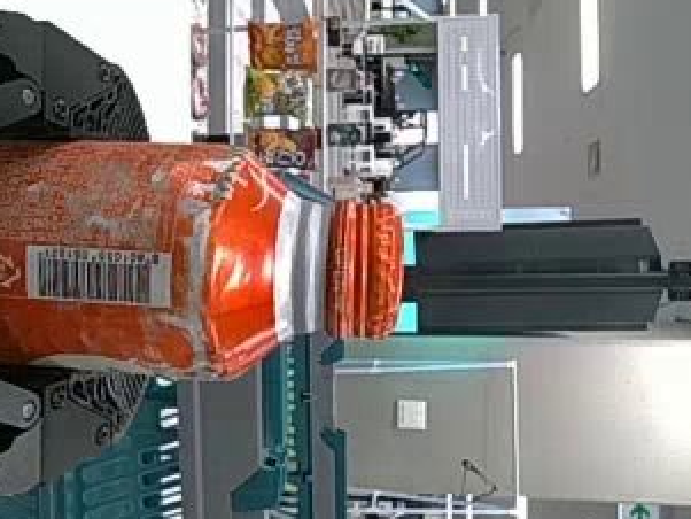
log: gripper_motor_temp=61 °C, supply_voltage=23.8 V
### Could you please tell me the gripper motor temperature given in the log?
61 °C

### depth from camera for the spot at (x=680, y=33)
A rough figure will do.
3.0 meters.

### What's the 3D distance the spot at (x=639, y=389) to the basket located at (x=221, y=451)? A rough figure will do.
2.4 meters.

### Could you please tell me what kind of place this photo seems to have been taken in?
It looks like a brightly lit indoor space, such as a shop or a lab set up with shelves of packaged snacks.

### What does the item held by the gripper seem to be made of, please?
Metal, probably aluminium

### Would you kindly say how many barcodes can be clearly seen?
There is one barcode clearly visible.

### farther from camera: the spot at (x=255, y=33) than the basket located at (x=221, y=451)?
Yes.

